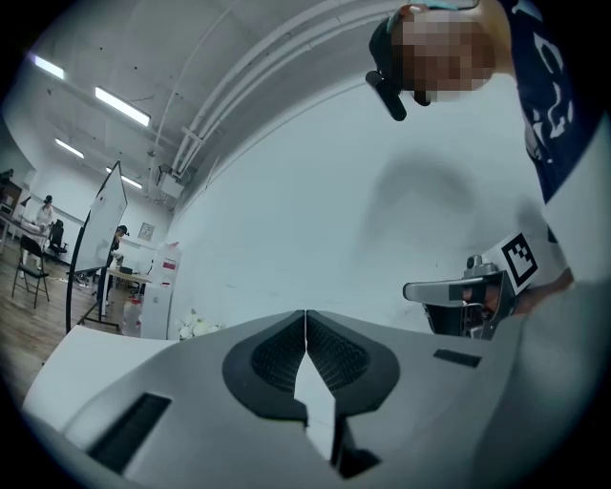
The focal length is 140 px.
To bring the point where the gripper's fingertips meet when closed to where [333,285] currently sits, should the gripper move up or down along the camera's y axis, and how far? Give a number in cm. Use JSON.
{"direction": "down", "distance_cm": 4.4}

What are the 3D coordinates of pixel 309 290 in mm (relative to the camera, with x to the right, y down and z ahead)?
(11, 121, 355)

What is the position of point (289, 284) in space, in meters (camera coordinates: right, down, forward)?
(-0.045, 0.115, 0.396)

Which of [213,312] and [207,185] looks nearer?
[213,312]

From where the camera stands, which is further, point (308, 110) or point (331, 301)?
point (308, 110)

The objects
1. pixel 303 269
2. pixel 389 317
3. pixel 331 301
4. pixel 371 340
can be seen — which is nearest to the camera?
pixel 371 340

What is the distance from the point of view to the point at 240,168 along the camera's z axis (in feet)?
3.244

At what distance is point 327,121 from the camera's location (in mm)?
572

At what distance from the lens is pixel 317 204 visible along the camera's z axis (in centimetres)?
43.5

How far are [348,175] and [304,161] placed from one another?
0.793ft

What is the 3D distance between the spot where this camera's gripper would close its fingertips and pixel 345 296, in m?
0.219

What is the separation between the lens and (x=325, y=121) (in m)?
0.586

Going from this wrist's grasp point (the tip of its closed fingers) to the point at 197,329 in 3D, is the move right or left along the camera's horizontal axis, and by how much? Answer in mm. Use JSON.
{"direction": "left", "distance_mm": 394}

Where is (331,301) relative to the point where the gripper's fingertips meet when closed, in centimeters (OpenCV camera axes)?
(5.2, 8.0, 20.6)

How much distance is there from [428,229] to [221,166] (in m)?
1.923

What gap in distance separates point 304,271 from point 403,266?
24.0 cm

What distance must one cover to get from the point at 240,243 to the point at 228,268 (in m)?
0.131

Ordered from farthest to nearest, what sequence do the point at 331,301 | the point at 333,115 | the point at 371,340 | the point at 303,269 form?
1. the point at 333,115
2. the point at 303,269
3. the point at 331,301
4. the point at 371,340

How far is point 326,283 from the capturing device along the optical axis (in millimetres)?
338

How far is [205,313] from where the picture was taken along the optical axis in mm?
632

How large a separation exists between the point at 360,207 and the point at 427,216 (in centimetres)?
15.9

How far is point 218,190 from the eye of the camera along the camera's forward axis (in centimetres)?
113.8

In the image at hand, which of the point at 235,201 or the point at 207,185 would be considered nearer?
the point at 235,201

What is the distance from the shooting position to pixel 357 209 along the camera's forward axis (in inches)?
13.95

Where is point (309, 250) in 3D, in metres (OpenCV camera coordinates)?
(0.012, 0.021, 0.396)

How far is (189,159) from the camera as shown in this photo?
5.873 ft

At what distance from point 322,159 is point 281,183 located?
0.652 ft
